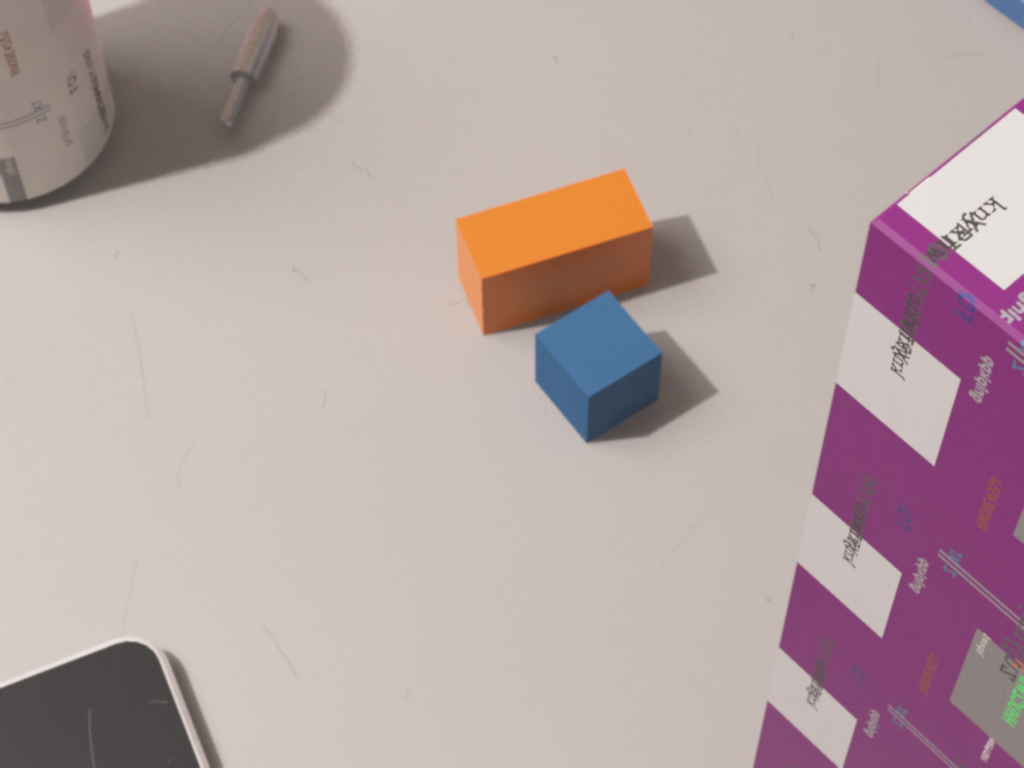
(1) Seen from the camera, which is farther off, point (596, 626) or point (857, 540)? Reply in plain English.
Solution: The farther one is point (596, 626).
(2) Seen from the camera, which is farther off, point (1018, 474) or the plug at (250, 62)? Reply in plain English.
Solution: The farther one is the plug at (250, 62).
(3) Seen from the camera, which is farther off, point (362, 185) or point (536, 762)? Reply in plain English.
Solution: The farther one is point (362, 185).
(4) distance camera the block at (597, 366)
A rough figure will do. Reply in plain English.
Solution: 60 cm, roughly.
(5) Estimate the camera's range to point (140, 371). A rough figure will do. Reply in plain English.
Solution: About 62 cm.
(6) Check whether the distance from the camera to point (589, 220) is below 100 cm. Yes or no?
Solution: Yes.
